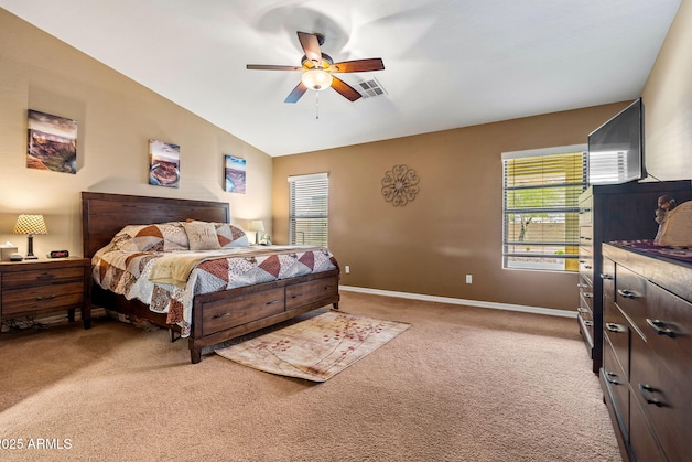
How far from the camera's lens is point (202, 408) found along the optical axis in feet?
6.24

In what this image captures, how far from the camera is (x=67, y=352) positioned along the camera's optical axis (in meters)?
2.74

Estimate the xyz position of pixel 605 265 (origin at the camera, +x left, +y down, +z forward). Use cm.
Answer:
(-148, 19, 181)

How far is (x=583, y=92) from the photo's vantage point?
3.40 m

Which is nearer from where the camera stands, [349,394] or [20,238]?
[349,394]

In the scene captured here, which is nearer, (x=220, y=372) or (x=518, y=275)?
(x=220, y=372)

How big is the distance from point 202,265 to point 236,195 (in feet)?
10.6

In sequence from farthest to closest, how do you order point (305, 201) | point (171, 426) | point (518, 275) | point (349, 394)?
point (305, 201)
point (518, 275)
point (349, 394)
point (171, 426)

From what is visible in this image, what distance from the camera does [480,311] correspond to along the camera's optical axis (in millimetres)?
4100

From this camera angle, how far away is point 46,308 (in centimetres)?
307

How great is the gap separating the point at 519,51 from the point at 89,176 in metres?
4.81

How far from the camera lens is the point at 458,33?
8.72ft

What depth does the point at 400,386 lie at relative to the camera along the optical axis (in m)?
2.17

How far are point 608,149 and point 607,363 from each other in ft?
6.62

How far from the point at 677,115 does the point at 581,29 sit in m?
0.95

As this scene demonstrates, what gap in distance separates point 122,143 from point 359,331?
149 inches

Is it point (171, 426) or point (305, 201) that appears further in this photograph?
point (305, 201)

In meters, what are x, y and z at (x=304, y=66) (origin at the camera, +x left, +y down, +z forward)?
(0.36, -1.44, 2.77)

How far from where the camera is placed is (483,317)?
3.86 meters

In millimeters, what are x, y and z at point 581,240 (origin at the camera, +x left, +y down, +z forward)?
(-2140, 89, 2882)

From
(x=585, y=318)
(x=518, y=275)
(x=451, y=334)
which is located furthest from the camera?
(x=518, y=275)

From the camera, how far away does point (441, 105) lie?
12.9 feet

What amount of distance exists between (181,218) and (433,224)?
3725 millimetres
